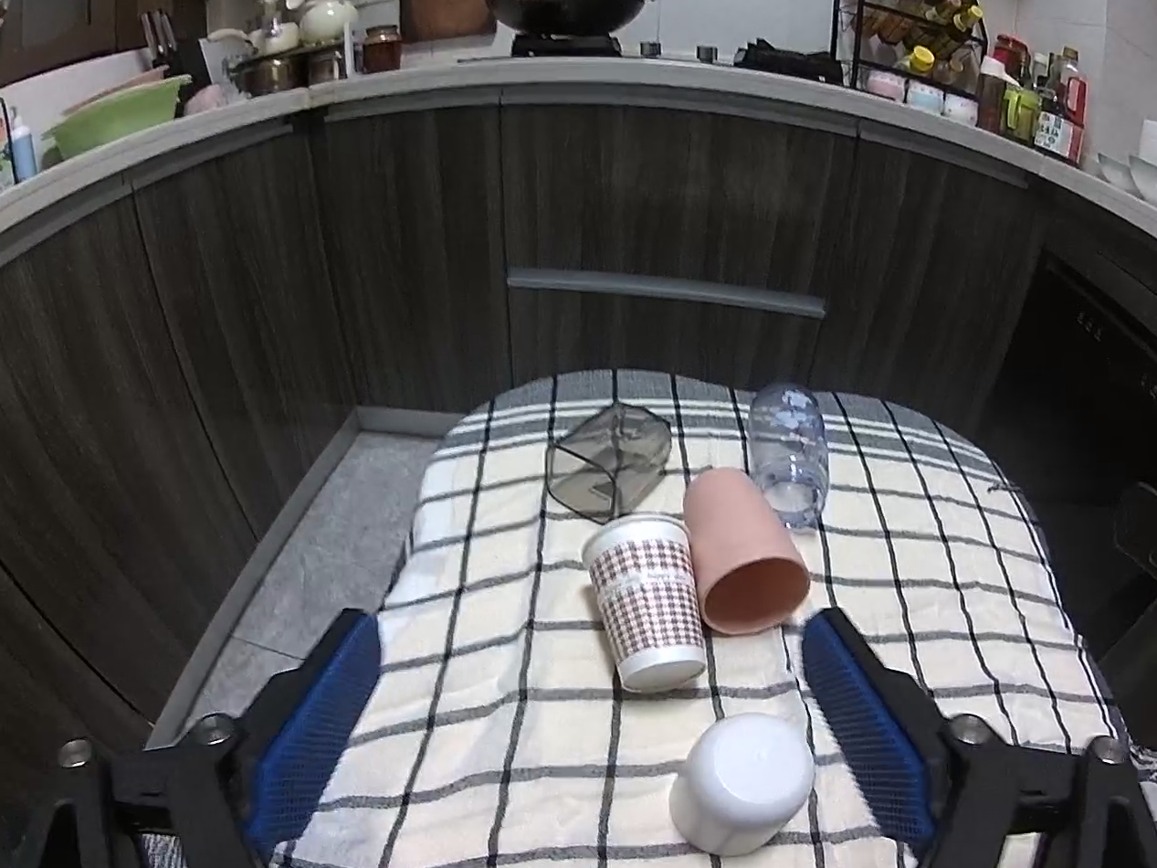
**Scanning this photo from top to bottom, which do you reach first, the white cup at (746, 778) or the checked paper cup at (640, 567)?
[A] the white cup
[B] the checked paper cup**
B

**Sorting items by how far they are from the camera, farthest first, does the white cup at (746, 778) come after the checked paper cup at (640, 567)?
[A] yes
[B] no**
A

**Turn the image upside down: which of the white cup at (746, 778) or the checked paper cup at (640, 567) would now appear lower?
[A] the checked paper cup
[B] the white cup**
A

